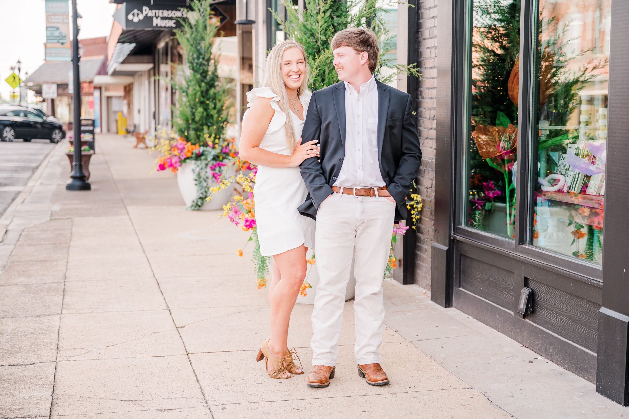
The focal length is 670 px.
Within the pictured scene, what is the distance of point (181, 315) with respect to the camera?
500 cm

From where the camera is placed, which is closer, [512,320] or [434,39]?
[512,320]

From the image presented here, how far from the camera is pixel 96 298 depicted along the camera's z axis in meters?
5.46

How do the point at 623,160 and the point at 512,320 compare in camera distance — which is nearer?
the point at 623,160

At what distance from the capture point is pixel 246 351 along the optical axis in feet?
13.9

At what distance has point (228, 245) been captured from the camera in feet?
25.3

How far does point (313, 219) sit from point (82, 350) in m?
1.77

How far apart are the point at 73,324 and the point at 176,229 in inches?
158

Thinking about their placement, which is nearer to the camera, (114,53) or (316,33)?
(316,33)

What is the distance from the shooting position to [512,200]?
4719 millimetres

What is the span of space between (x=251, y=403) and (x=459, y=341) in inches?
63.1

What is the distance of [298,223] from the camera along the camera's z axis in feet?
11.9

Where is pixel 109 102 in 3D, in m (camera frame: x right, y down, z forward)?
(-14.85, -7.75, 48.22)

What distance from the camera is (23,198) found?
12.2m

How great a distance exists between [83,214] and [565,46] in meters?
7.76

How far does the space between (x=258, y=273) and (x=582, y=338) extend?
7.82ft

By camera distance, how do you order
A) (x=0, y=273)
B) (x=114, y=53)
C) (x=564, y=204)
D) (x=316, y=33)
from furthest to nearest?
(x=114, y=53)
(x=0, y=273)
(x=316, y=33)
(x=564, y=204)

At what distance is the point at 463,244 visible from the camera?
195 inches

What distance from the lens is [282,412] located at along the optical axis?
130 inches

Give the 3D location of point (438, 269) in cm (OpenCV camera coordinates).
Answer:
(96, 47, 517)

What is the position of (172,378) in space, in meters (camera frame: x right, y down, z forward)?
(-0.80, 0.95, 3.75)

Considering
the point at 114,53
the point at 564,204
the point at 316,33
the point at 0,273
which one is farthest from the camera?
the point at 114,53

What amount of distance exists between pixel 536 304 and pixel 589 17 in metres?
1.81
